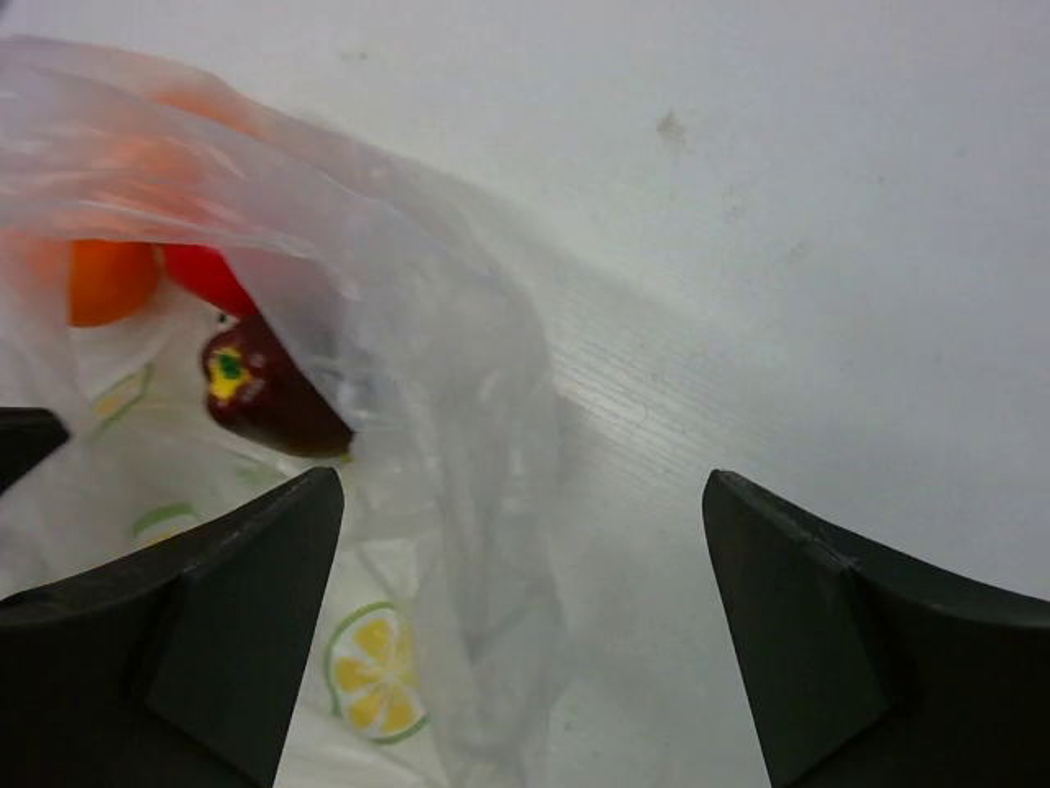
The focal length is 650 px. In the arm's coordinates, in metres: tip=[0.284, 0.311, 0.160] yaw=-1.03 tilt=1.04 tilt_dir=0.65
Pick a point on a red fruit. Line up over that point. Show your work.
Red fruit: at (199, 270)
Going straight down, the gripper lands at: (591, 493)
Gap right in the image: about -0.172 m
Gap up in the image: about 0.102 m
Image right, in the arm's axes = (cos(yaw), sin(yaw)) = (cos(-1.03), sin(-1.03)) = (0.515, -0.857)
Image up, in the arm's axes = (-sin(yaw), cos(yaw)) = (0.857, 0.515)
Move = gap right * image right + gap up * image up = -0.172 * (0.515, -0.857) + 0.102 * (0.857, 0.515) = (-0.001, 0.200) m
Target = tip + move = (0.284, 0.311) + (-0.001, 0.200) = (0.283, 0.511) m
Distance to move = sqrt((-0.001)^2 + 0.200^2) = 0.200 m
Lined up before the move (within 0.02 m)? 0.200 >= 0.02, so no
